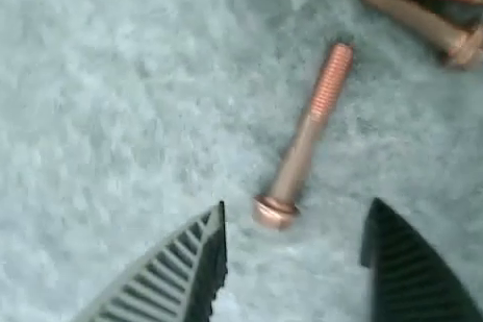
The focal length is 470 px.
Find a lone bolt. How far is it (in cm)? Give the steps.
Location: (304, 138)
Endpoints: (266, 225), (352, 51)
Size in the image = sqrt((352 - 266)^2 + (225 - 51)^2) = 194 px
Actual size: about 7.5 cm
Depth = focal length * actual size / size in the image = 470 * 7.5 / 194 = 18.2 cm
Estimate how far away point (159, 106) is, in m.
0.187
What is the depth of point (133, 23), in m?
0.180
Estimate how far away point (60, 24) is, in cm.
18.3
